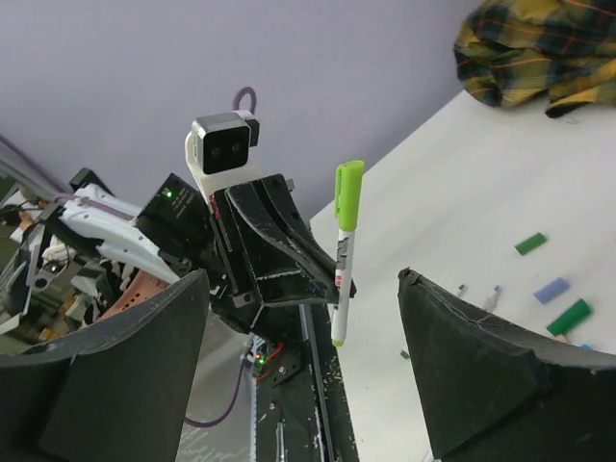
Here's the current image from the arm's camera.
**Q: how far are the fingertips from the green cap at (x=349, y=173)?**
approx. 0.075 metres

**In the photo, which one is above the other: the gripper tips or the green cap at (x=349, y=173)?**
the green cap at (x=349, y=173)

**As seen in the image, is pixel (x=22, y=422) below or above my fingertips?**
below

